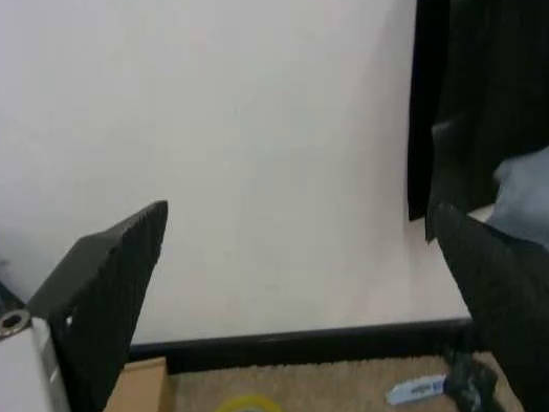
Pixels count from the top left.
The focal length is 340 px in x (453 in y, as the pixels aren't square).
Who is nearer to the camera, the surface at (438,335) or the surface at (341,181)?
surface at (341,181)
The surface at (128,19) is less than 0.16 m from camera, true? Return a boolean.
False
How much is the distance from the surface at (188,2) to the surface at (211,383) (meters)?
0.422
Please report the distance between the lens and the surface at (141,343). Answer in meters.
0.554
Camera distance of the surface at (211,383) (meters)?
0.548
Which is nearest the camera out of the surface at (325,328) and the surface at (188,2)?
surface at (188,2)
